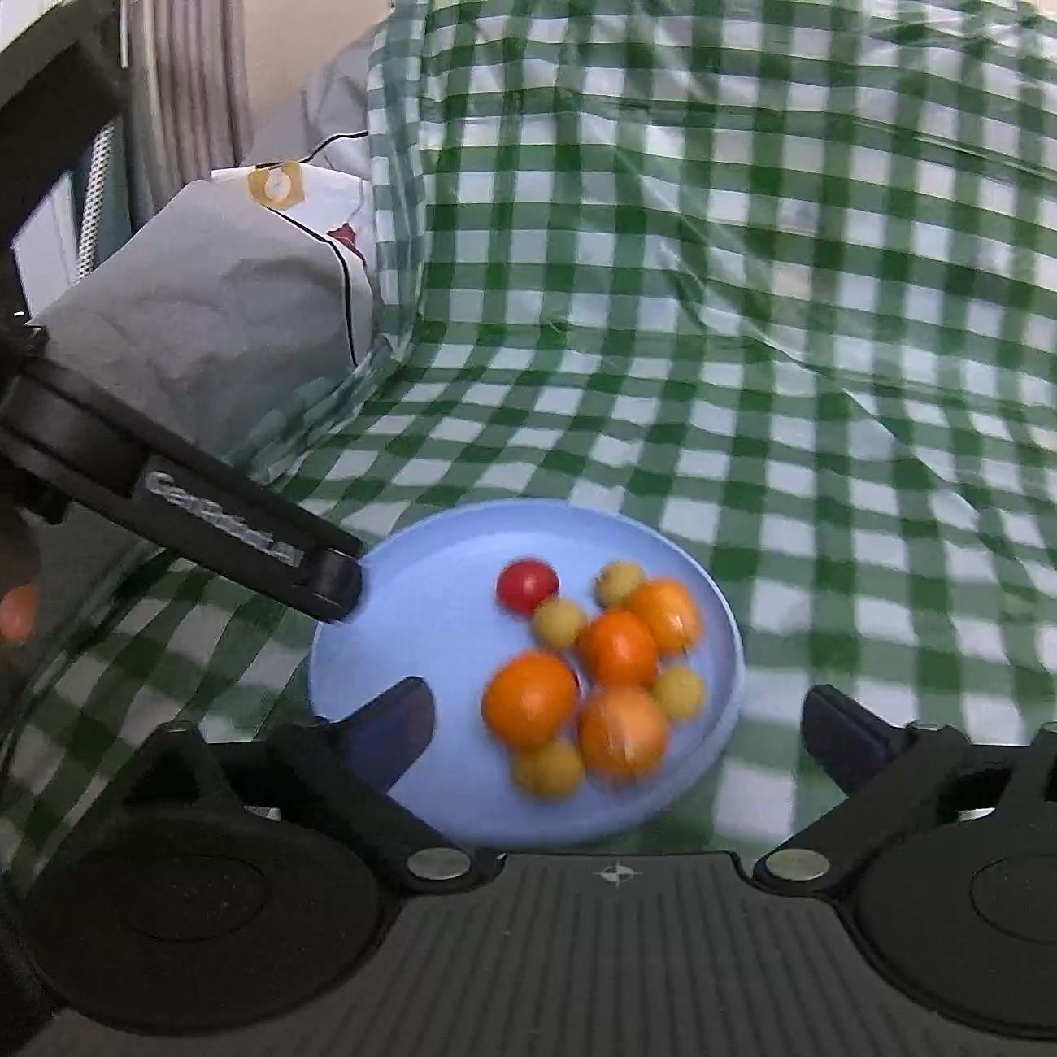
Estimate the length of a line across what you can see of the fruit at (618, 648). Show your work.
True size ≈ 3.5 cm
Opposite edges: (577, 647), (658, 649)
Apparent size = √((658 − 577)² + (649 − 647)²) = 81 px
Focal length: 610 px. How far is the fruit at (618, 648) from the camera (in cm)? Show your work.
Distance = focal length × true size / apparent size = 610 × 3.5 / 81 = 26.4 cm
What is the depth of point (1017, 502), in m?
0.39
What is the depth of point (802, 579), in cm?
33.0
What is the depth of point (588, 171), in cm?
46.5
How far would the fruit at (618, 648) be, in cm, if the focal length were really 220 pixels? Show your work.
Distance = focal length × true size / apparent size = 220 × 3.5 / 81 = 9.5 cm
